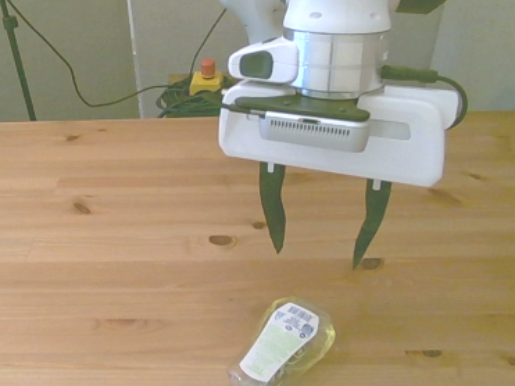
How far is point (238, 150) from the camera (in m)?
0.52
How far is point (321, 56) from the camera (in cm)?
42.9
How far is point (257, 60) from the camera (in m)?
0.46
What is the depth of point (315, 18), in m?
0.42
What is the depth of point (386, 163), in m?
0.46
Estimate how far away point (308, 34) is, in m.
0.43
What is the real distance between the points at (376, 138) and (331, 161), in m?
0.04
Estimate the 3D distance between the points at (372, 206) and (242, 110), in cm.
14.4
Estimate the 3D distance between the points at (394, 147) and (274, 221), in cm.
13.7
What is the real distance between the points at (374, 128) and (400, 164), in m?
0.04
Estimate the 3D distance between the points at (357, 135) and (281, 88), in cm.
7.6
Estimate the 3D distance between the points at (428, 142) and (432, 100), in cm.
3.4
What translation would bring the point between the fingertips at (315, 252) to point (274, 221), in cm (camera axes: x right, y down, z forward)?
-4.1, -3.0, -0.4
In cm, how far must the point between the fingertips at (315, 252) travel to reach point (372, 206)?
8.1
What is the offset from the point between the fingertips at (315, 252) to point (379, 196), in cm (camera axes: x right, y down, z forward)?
4.3, -5.8, -5.7
